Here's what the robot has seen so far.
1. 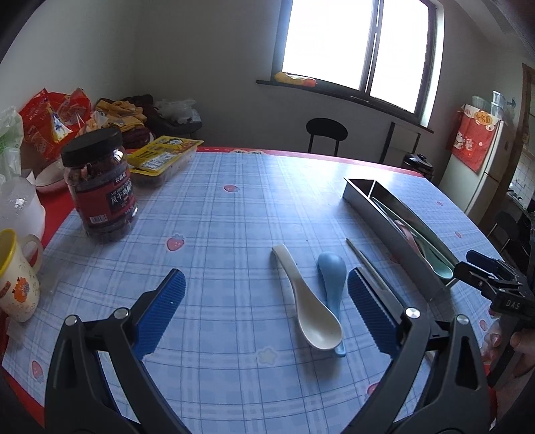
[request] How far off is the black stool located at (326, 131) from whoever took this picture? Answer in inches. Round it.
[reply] 43 in
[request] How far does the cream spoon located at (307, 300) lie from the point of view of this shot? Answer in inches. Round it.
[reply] 7 in
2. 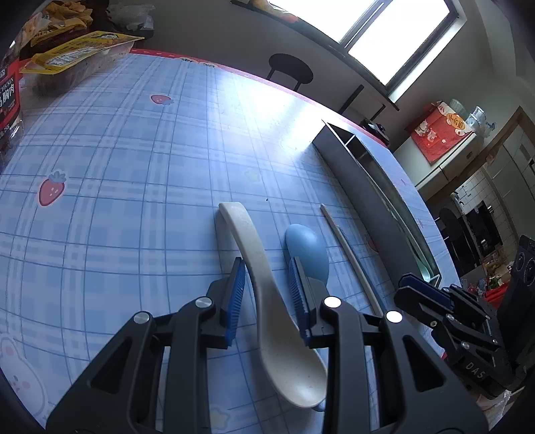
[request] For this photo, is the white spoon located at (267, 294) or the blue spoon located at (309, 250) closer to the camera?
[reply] the white spoon
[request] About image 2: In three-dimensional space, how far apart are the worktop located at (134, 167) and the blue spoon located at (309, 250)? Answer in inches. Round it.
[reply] 6 in
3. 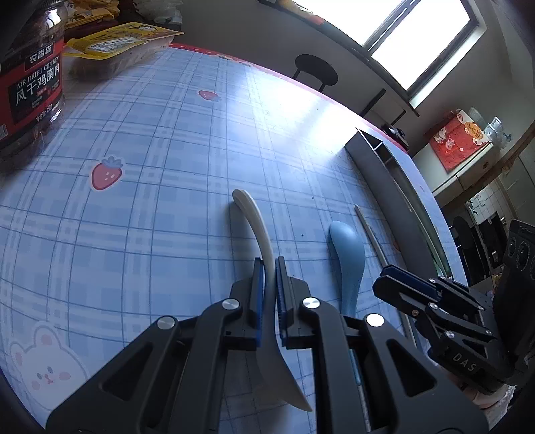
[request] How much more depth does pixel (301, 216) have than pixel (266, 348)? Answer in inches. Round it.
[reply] 3 in
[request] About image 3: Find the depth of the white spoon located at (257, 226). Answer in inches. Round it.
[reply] 5 in
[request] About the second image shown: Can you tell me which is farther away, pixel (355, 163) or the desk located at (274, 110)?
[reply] the desk located at (274, 110)
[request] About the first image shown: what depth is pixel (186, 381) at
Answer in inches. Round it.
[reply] 5 in
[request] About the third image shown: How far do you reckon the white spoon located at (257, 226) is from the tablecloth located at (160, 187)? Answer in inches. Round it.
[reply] 3 in
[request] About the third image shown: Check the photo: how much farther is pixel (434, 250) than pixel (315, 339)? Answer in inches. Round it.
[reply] 7 in
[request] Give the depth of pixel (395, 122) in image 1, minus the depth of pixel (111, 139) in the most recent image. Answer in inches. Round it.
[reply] 45 in
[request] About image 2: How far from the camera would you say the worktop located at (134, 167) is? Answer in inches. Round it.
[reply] 5 in
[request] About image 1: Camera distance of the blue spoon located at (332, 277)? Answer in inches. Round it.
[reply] 9 in
